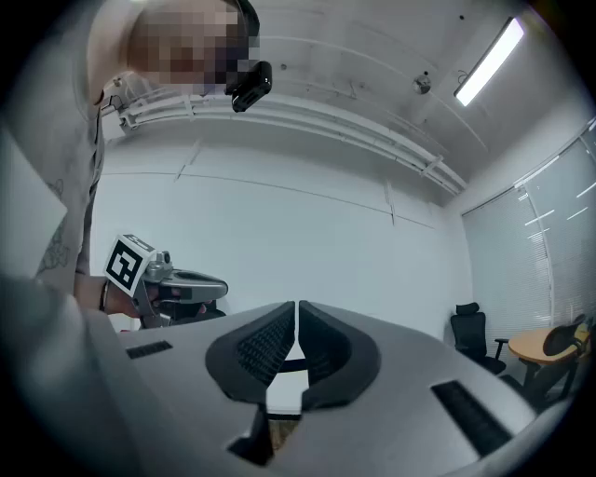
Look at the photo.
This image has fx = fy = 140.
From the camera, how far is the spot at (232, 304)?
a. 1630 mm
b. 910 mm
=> b
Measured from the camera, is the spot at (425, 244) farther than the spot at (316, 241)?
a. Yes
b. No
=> a
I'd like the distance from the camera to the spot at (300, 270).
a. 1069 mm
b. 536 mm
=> a
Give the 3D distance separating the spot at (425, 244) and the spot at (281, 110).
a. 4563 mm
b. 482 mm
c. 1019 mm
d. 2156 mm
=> d
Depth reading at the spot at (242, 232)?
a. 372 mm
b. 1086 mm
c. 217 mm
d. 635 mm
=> b
